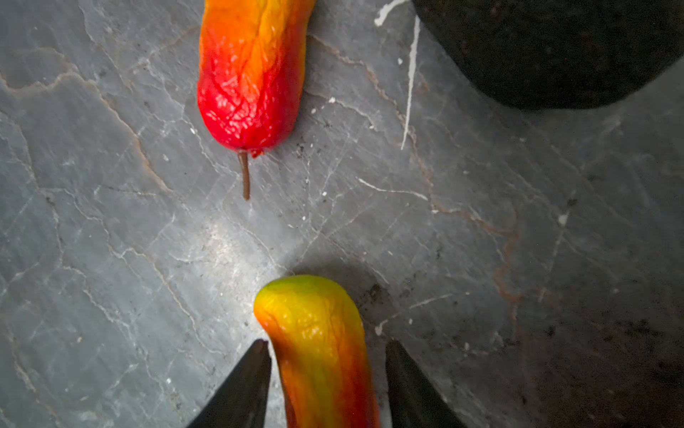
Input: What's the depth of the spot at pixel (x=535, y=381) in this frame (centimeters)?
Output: 10.7 cm
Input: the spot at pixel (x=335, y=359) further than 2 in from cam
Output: Yes
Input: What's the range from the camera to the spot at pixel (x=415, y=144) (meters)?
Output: 0.110 m
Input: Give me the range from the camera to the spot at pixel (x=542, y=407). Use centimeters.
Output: 10.7 cm
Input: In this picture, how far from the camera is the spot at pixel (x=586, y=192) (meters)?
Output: 0.104 m
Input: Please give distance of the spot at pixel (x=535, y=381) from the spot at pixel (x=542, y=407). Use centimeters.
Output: 1.1 cm
